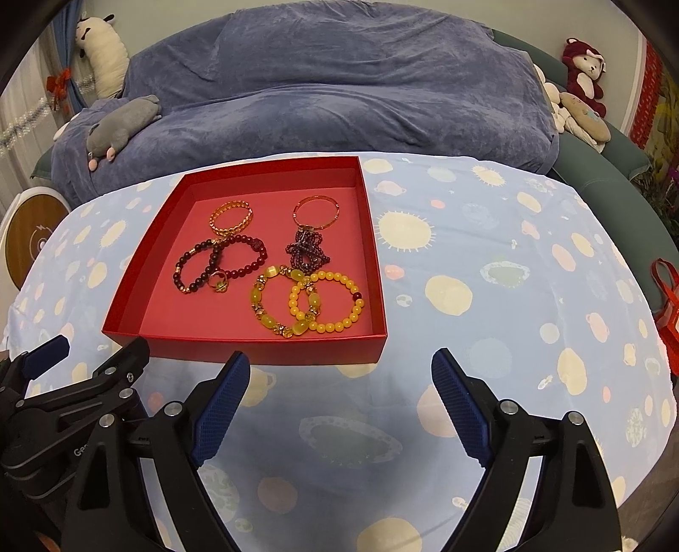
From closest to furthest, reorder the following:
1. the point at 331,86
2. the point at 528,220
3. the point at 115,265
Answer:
the point at 115,265, the point at 528,220, the point at 331,86

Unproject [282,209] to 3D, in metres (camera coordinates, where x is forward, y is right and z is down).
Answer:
(0.310, -0.072, -0.094)

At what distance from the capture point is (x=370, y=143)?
0.748m

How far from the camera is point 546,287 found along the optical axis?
23.7 centimetres

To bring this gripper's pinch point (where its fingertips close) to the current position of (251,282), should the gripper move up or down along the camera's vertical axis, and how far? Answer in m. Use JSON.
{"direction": "up", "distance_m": 0.039}

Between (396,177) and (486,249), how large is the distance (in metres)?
0.167

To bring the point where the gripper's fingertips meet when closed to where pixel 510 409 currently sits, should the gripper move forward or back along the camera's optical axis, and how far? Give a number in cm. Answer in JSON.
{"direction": "back", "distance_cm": 6.5}

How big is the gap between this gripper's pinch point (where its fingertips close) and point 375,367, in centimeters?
7.7

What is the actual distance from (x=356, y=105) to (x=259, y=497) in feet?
3.061

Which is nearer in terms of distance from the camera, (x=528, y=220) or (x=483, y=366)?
(x=483, y=366)

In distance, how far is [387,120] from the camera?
2.331 feet

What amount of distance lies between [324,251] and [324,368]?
0.122 m

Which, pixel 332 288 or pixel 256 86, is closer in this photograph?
pixel 332 288

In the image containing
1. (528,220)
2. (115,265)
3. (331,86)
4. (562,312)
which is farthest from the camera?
(331,86)

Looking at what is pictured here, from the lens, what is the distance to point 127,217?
332 mm

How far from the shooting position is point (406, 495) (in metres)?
0.136

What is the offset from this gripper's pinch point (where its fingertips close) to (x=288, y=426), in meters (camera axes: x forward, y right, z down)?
(0.040, -0.039, 0.066)

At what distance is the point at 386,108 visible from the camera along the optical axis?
709mm

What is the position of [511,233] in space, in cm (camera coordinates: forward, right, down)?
(28.7, 22.2, -6.8)

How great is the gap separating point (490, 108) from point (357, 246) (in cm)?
102.2

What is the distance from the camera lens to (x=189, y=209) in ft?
1.037

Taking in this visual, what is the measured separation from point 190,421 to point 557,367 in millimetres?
284

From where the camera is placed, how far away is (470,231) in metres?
0.286

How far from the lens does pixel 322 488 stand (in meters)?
0.142

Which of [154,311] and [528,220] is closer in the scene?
[154,311]

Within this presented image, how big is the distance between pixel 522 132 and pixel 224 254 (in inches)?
43.59

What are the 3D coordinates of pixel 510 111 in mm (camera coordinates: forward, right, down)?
(754, 718, -736)
